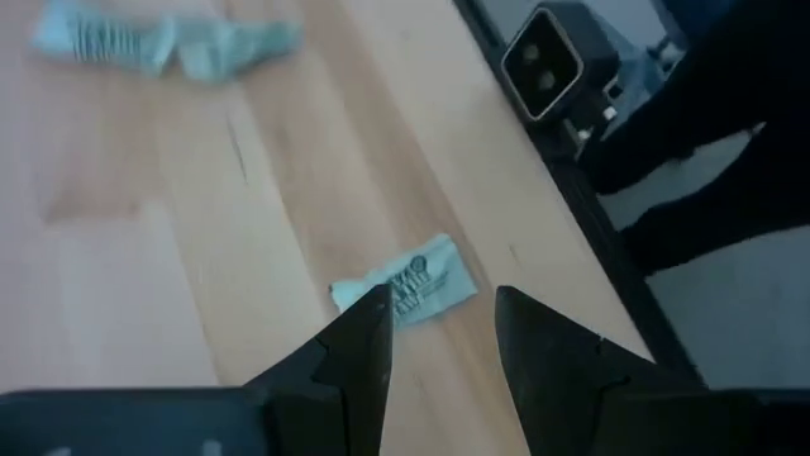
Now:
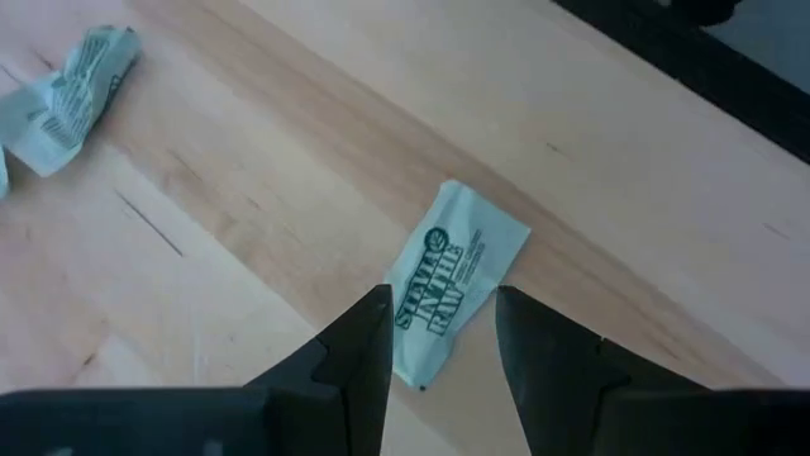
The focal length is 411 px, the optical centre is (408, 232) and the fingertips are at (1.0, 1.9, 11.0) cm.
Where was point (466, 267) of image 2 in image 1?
[428, 289]
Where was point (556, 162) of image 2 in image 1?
[509, 261]
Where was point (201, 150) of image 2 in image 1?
[300, 127]
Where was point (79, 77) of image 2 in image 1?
[253, 39]
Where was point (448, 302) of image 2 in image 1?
[406, 303]
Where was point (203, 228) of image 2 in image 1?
[271, 173]
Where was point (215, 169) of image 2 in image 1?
[301, 143]
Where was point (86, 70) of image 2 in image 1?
[261, 39]
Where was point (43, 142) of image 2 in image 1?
[202, 58]
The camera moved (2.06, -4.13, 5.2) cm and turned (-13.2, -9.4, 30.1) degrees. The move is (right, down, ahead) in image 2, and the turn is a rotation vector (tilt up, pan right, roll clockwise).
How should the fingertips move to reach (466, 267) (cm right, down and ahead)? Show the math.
Match in image 1: (428, 289)
Lens distortion: small
With the camera's turn undone = (428, 289) rotated by (13.2, 9.4, -30.1) degrees = (496, 162)
Shift in y = 162 - 267 = -105 px
Pixels from centre = 162 - 232 = -70 px
Depth = (focal length * move down - pixels from centre * move ahead) / shift = (411 * (-4.13) - (-70) * 5.2) / (-105) = (-1697.43 - (-364)) / (-105) = -1333.43 / (-105) = 12.7 cm
Right of the camera = (x - centre x) * depth / focal length = (466 - 408) * 12.7 / 411 = 1.8 cm
Down from the camera = (y - centre y) * depth / focal length = (267 - 232) * 12.7 / 411 = 1.1 cm
From the fingertips = (right, down, depth) - fingertips = (1.8, 1.1, 12.7) - (1.0, 1.9, 11.0) = (0.8, -0.8, 1.7) cm
Between the fingers? no
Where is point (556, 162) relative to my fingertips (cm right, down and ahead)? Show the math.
Match in image 1: (509, 261)
Lens distortion: small
With the camera's turn undone = (509, 261) rotated by (13.2, 9.4, -30.1) degrees = (560, 91)
Shift in y = 91 - 162 = -71 px
Pixels from centre = 91 - 232 = -141 px
Depth = (focal length * move down - pixels from centre * move ahead) / shift = (411 * (-4.13) - (-141) * 5.2) / (-71) = (-1697.43 - (-733.2)) / (-71) = -964.23 / (-71) = 13.6 cm
Right of the camera = (x - centre x) * depth / focal length = (556 - 408) * 13.6 / 411 = 4.9 cm
Down from the camera = (y - centre y) * depth / focal length = (162 - 232) * 13.6 / 411 = -2.3 cm
From the fingertips = (right, down, depth) - fingertips = (4.9, -2.3, 13.6) - (1.0, 1.9, 11.0) = (3.9, -4.2, 2.6) cm
Between the fingers? no
